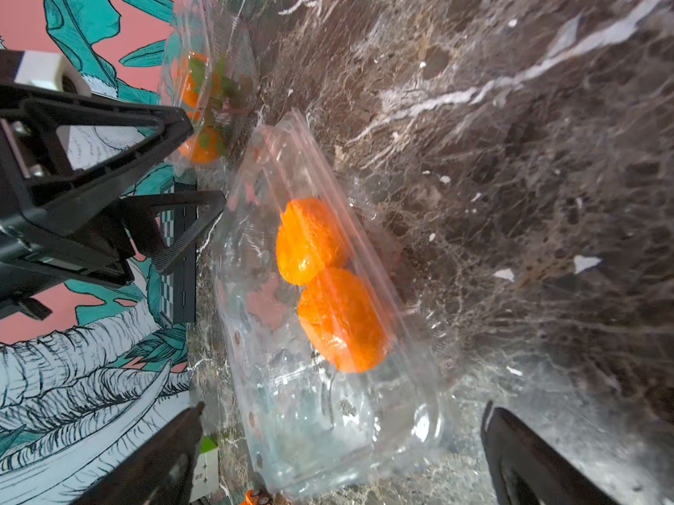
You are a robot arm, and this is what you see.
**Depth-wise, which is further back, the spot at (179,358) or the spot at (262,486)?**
The spot at (179,358)

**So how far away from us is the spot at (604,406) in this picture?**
Approximately 4.0 inches

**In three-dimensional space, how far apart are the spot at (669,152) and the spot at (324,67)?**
Approximately 8.4 inches

